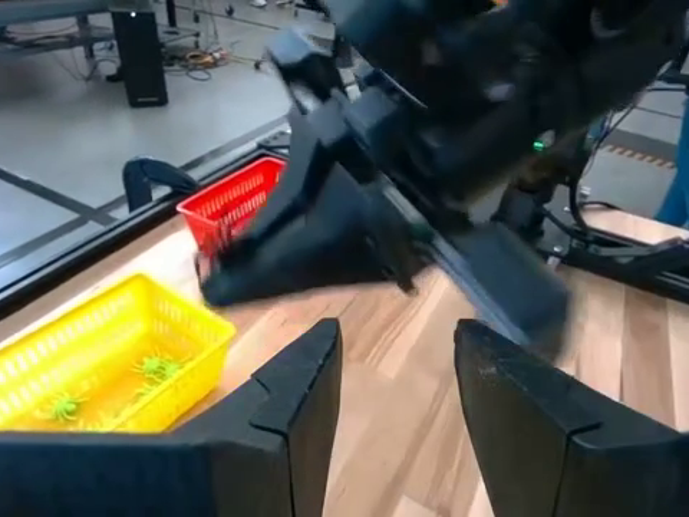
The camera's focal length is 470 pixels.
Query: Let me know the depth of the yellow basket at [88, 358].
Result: about 0.37 metres
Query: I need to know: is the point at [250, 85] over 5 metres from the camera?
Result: no
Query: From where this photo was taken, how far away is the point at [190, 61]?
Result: about 3.90 metres
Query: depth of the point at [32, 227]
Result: about 1.98 metres
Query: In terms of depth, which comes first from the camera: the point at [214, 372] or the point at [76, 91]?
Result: the point at [214, 372]
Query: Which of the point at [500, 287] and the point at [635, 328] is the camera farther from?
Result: the point at [635, 328]
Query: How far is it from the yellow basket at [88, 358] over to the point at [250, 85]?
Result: about 3.66 metres
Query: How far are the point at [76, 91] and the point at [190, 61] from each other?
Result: about 0.98 metres
